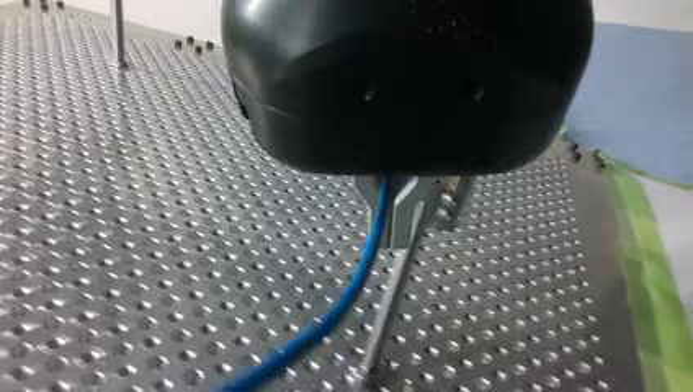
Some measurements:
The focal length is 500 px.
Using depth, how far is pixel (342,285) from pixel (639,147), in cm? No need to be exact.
54cm
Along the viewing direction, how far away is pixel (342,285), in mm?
323mm
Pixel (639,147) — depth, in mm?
671mm
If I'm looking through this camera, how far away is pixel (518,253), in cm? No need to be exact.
39cm
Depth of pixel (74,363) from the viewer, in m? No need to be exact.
0.24m
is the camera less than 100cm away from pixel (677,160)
Yes
